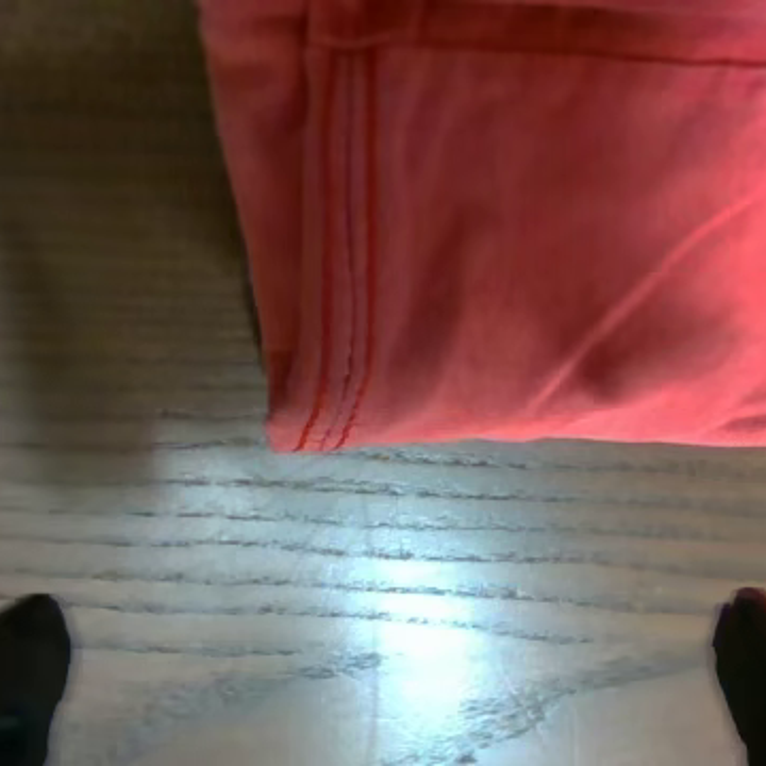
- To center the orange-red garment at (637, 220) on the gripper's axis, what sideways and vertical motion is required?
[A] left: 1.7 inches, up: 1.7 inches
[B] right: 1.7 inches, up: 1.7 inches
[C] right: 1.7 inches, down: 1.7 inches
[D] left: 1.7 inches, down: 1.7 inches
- B
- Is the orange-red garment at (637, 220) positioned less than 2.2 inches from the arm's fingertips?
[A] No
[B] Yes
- A
